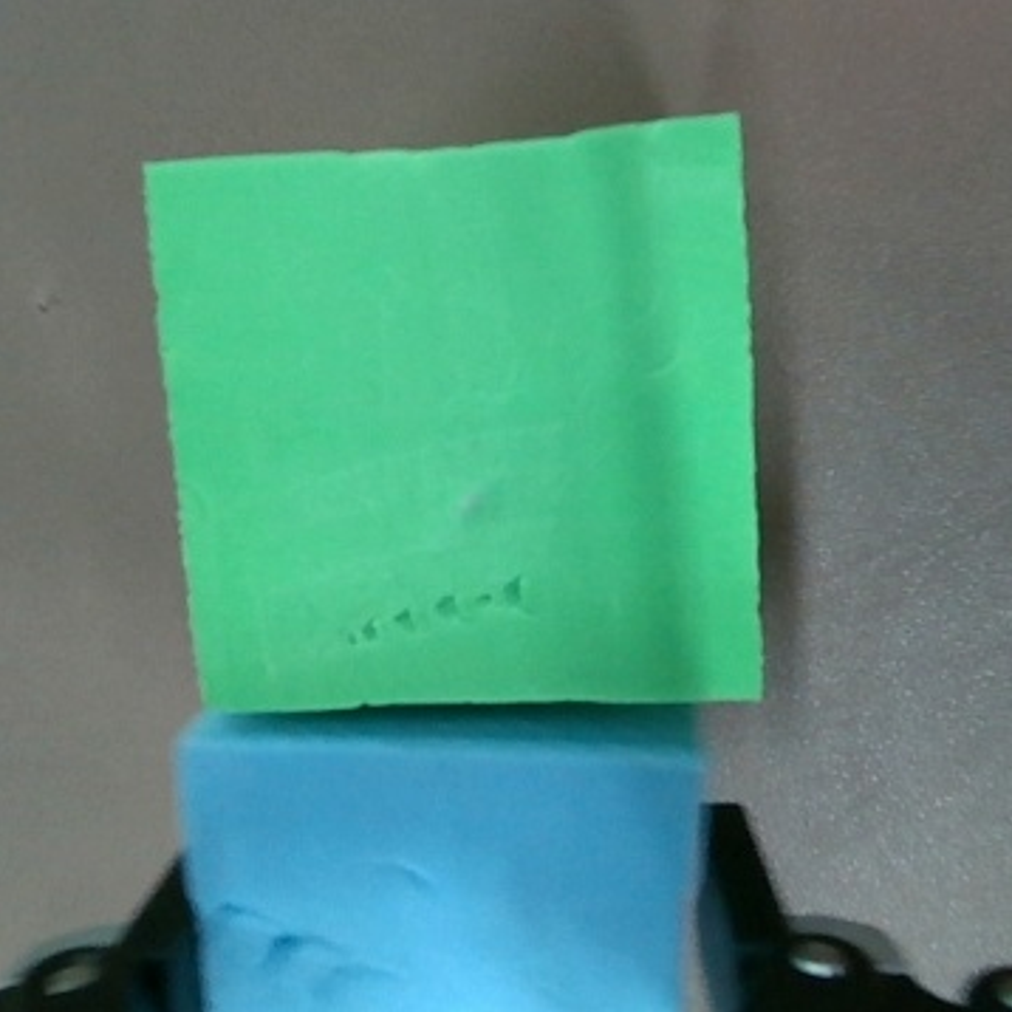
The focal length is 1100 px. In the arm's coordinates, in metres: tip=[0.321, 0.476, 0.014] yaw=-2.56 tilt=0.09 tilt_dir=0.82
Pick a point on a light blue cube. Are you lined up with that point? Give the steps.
Light blue cube: pixel (442, 914)
Going straight down, the gripper lands at: (474, 852)
Error right in the picture ≈ 0.003 m
Error up in the picture ≈ 0.016 m, after correcting for the viewing angle (in raw pixels, the point is below the landing spot)
Picture right, in the arm's axes = (cos(yaw), sin(yaw)) = (cos(-2.56), sin(-2.56)) = (-0.836, -0.549)
Picture up, in the arm's axes = (-sin(yaw), cos(yaw)) = (0.549, -0.836)
Move = error right × picture right + error up × picture up = 0.003 × (-0.836, -0.549) + 0.016 × (0.549, -0.836) = (0.006, -0.015) m
Goal = tip + move = (0.321, 0.476) + (0.006, -0.015) = (0.327, 0.461) m
Length of the move = √(0.006² + (-0.015)²) = 0.016 m
Lined up (within 0.02 m)? 0.016 < 0.02, so yes
